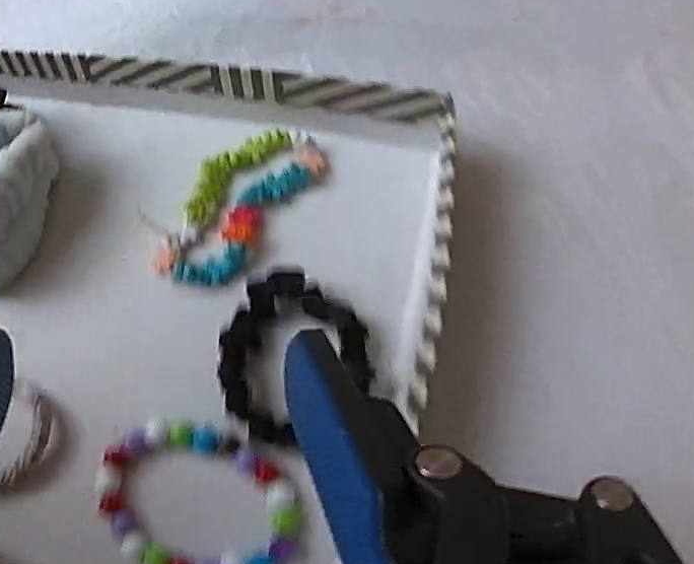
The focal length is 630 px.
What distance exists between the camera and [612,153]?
0.287 metres

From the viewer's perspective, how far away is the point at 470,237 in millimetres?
266

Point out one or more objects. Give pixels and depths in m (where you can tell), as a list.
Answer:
- multicolour bead bracelet (202, 507)
- striped bangle (35, 441)
- tray (440, 259): 0.226 m

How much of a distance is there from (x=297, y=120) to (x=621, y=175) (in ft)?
0.534

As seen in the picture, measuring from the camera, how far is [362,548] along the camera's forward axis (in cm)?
8.2

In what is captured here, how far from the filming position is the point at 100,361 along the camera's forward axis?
23.6cm

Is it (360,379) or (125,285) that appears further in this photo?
(125,285)

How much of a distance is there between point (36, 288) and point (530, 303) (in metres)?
0.213

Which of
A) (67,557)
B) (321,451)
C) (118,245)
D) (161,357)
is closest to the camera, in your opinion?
(321,451)

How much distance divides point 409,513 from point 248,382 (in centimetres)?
15.0

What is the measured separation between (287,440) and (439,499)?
14.2 centimetres

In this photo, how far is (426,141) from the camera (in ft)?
0.921

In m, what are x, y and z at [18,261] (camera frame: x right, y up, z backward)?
(-0.142, 0.007, -0.245)

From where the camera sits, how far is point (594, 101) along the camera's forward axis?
0.983 feet

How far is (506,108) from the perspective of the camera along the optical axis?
0.299 m

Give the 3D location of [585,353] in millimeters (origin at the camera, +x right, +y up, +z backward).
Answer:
(100, -31, -242)

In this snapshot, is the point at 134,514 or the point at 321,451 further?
the point at 134,514

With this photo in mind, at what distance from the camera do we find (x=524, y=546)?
0.264 feet
